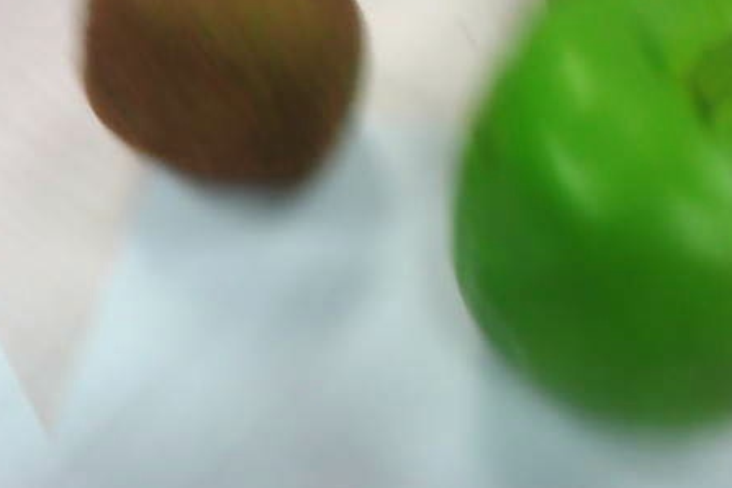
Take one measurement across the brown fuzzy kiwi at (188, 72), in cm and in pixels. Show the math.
Real size ≈ 6.6 cm
Edges: (84, 72), (357, 72)
Size in the image = 357 - 84 = 273 px
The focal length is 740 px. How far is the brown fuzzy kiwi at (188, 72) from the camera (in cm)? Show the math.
Depth = focal length * real size / size in the image = 740 * 6.6 / 273 = 17.9 cm
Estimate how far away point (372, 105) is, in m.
0.216
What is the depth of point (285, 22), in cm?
17.0
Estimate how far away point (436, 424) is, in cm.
16.8
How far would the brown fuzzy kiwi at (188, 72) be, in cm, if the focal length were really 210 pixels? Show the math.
Depth = focal length * real size / size in the image = 210 * 6.6 / 273 = 5.1 cm
